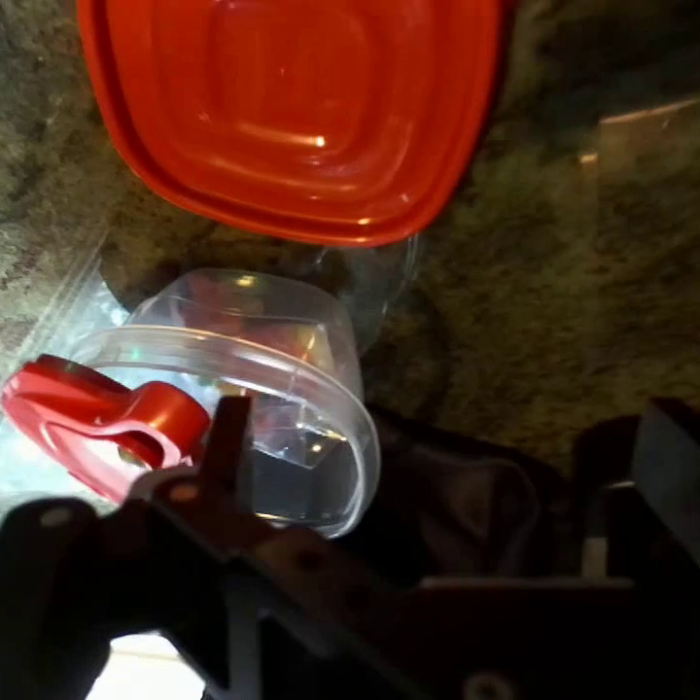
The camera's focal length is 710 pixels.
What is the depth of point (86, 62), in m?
0.295
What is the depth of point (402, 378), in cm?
43.3
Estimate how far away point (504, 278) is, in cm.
34.8
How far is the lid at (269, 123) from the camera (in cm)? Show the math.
True span ≈ 16.1 cm
Edges: (105, 123), (483, 123)
Apparent span = 483 − 105 = 378 px
Distance from the camera = focal length × true span ÷ apparent span = 710 × 16.1 ÷ 378 = 30.2 cm
